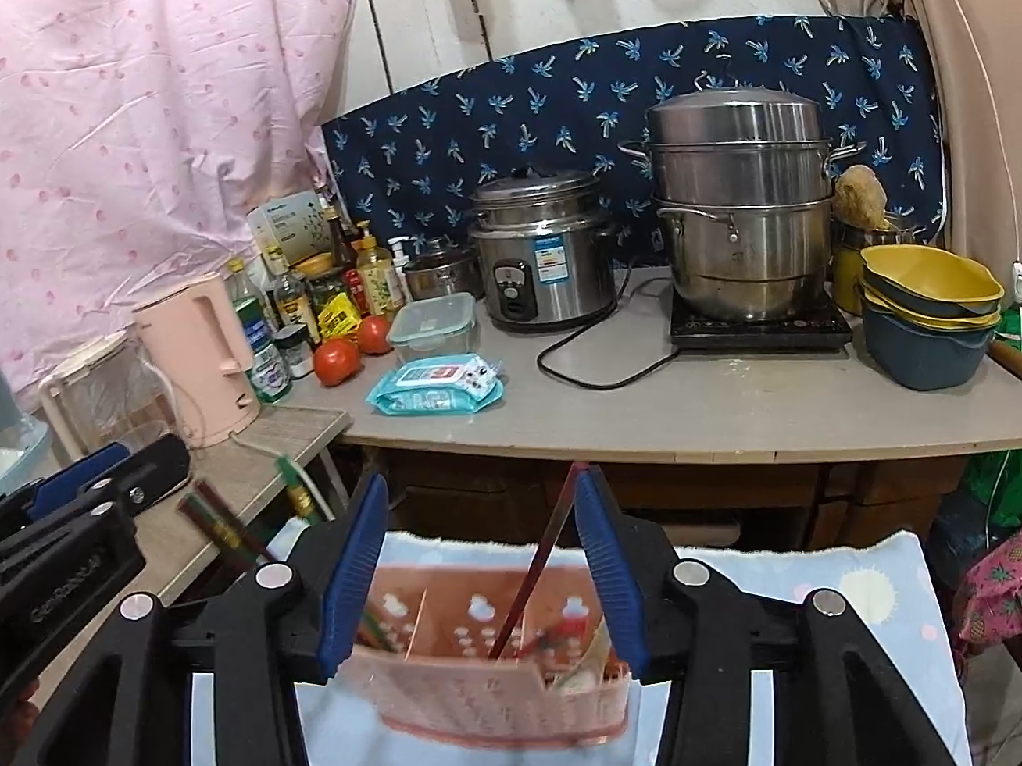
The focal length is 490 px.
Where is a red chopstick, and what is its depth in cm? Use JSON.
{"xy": [527, 582], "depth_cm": 24.9}
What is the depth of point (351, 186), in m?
1.203
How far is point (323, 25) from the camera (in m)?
0.973
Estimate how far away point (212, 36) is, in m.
0.765
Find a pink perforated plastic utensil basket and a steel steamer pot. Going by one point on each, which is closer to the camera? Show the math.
Pink perforated plastic utensil basket: at (445, 692), depth ≈ 22.9 cm
Steel steamer pot: at (541, 233), depth ≈ 76.4 cm
Depths: 22.9 < 76.4
Closer to the camera: pink perforated plastic utensil basket
